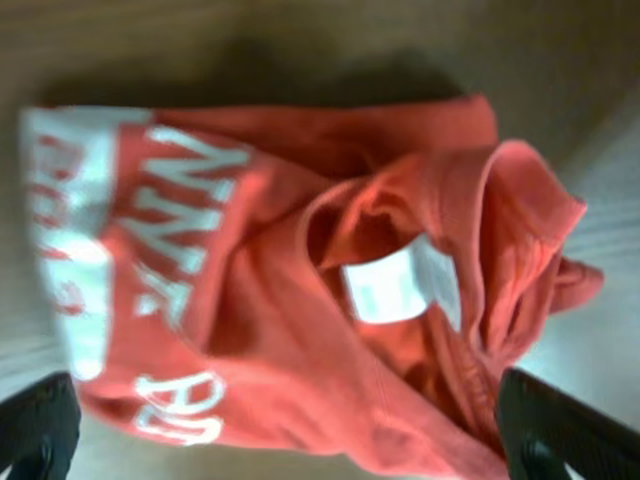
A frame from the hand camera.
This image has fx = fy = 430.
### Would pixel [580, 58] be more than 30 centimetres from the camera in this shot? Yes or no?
no

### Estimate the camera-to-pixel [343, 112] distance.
about 20.9 centimetres

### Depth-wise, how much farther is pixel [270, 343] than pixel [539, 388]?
about 11.0 centimetres

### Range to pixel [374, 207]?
about 18.9 centimetres

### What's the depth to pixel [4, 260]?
about 21.1 centimetres

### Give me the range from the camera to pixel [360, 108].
about 21.0 centimetres

